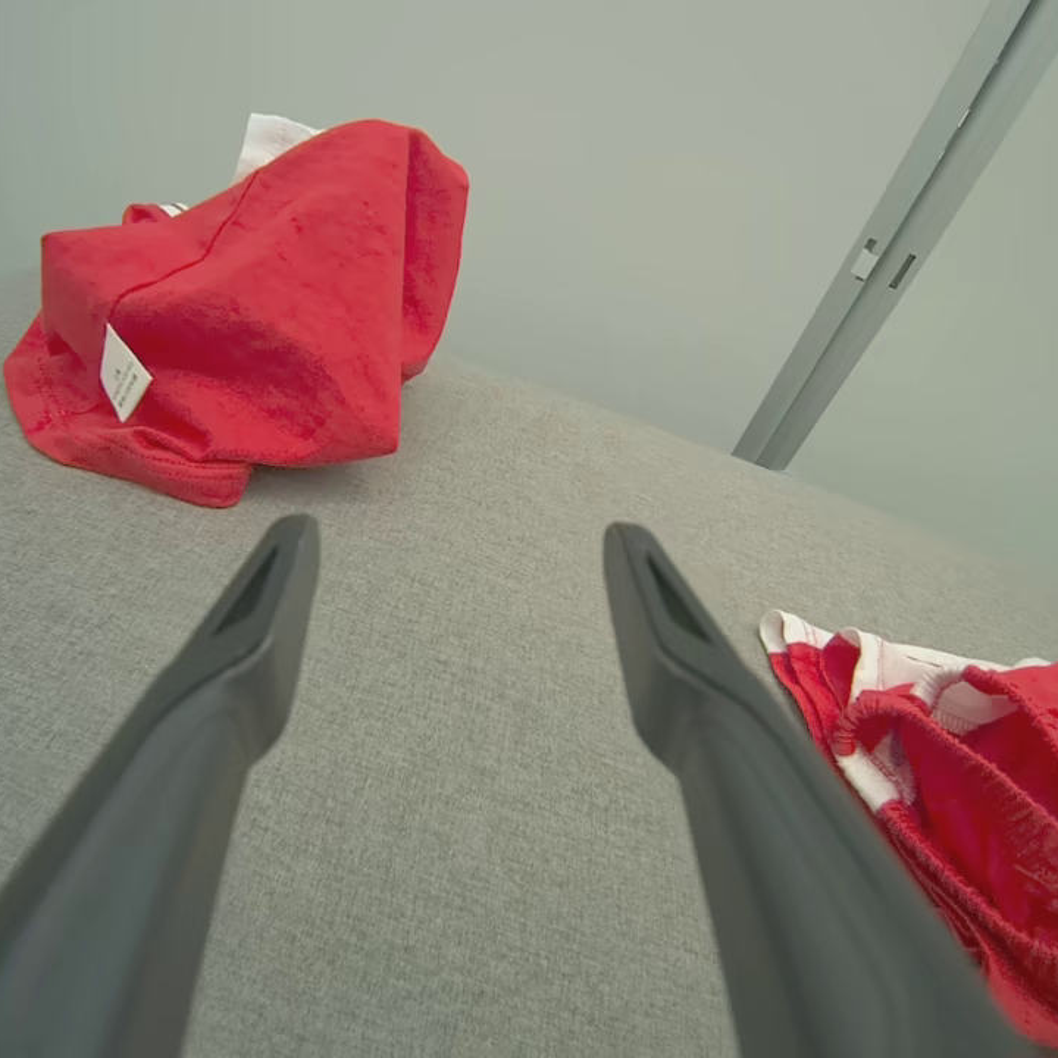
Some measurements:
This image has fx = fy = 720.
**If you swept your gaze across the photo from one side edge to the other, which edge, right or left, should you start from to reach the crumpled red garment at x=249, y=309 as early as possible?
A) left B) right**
A

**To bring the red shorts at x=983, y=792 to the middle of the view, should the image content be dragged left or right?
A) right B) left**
B

